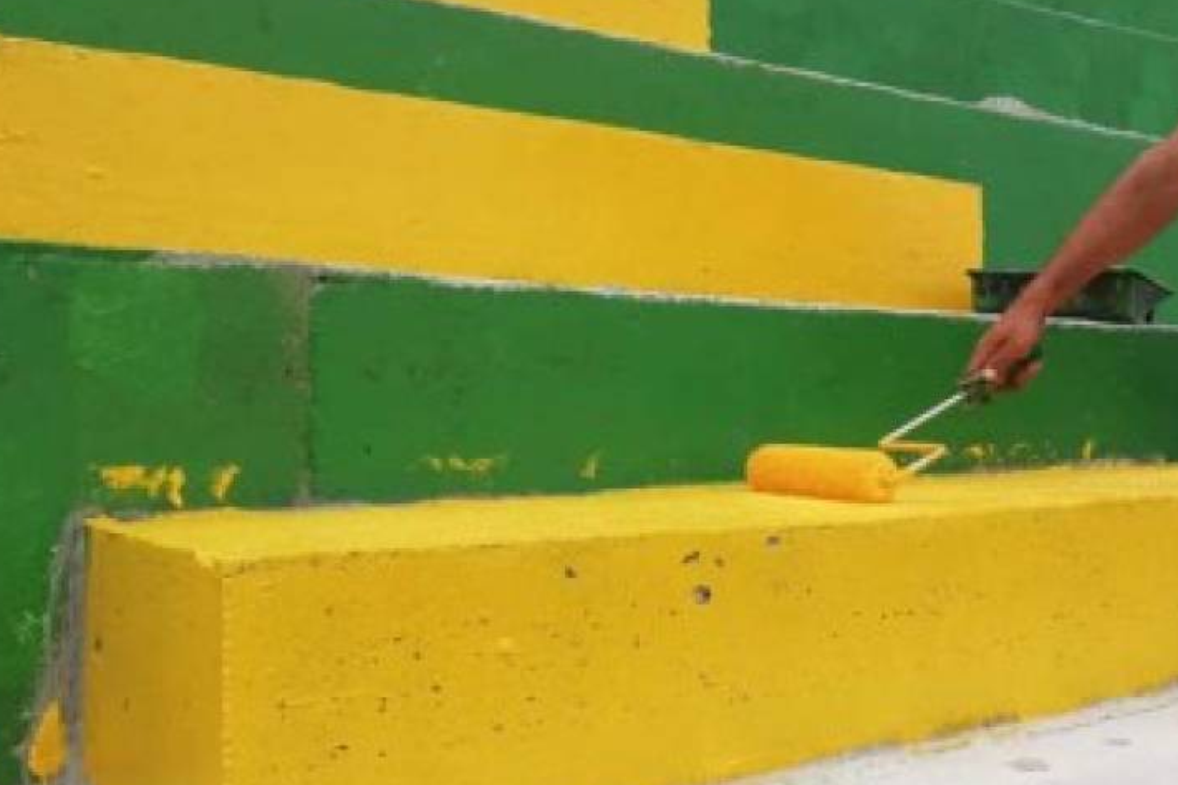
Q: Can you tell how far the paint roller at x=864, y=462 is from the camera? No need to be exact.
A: about 10 ft
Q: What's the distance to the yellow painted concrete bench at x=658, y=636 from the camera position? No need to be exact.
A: about 9 ft
